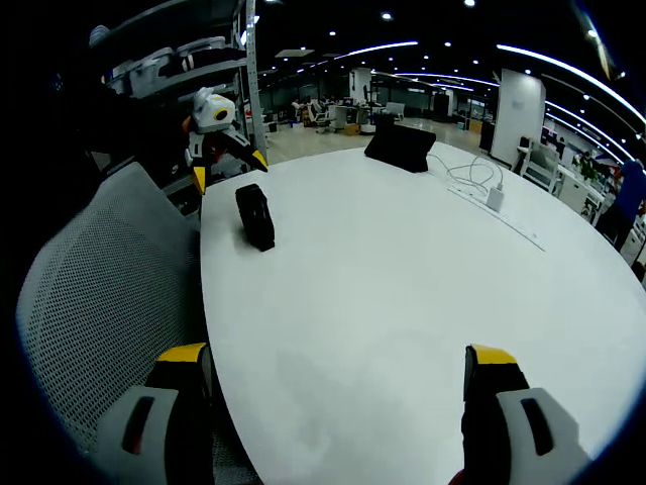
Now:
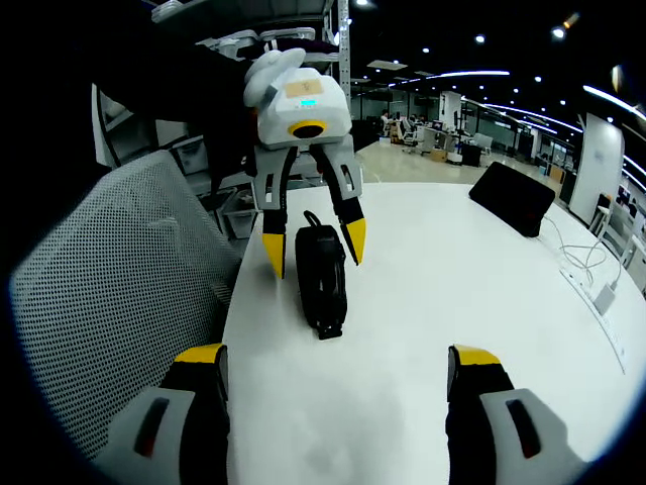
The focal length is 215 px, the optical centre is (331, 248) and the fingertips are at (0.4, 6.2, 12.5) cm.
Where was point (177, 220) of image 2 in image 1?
[153, 216]
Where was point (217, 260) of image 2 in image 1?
[186, 243]
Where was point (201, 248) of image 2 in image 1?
[174, 237]
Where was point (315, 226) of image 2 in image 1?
[246, 186]
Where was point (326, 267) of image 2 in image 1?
[256, 204]
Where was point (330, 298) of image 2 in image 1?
[261, 220]
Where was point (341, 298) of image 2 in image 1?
[268, 222]
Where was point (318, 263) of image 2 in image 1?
[250, 201]
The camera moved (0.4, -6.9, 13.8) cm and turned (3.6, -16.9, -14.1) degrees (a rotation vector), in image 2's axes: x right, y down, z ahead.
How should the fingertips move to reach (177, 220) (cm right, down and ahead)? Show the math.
Same point in image 1: (153, 216)
Lens distortion: too large to triangulate
Depth by eye ≈ 21.8 cm
Right of the camera ≈ -19.4 cm
Down from the camera ≈ -3.5 cm
Offset = (right, down, depth) − fingertips = (-19.4, -3.5, 21.8) − (0.4, 6.2, 12.5) = (-19.8, -9.7, 9.3) cm
Between the fingers? no
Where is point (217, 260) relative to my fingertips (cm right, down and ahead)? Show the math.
Same point in image 1: (186, 243)
Lens distortion: too large to triangulate
Depth by eye ≈ 27.8 cm
Right of the camera ≈ -16.4 cm
Down from the camera ≈ 1.7 cm
Offset = (right, down, depth) − fingertips = (-16.4, 1.7, 27.8) − (0.4, 6.2, 12.5) = (-16.8, -4.5, 15.3) cm
Between the fingers? no
